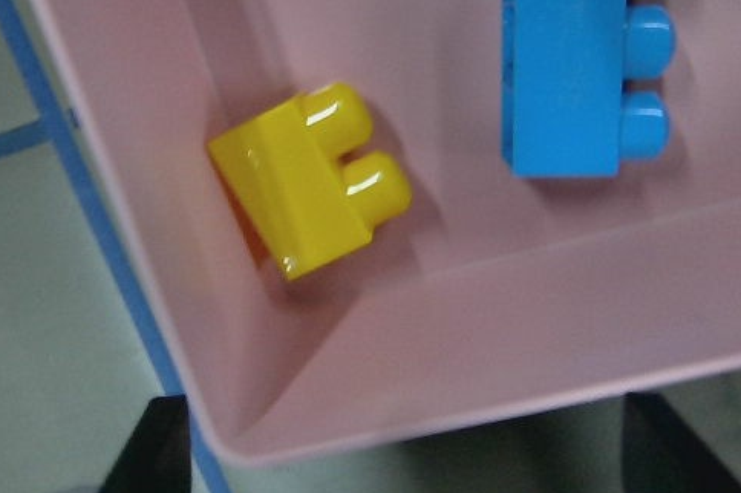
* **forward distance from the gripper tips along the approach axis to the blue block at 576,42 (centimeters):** 9.8
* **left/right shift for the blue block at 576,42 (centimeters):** right by 6.4
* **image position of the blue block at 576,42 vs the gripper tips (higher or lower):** higher
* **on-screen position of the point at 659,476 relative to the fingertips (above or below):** below
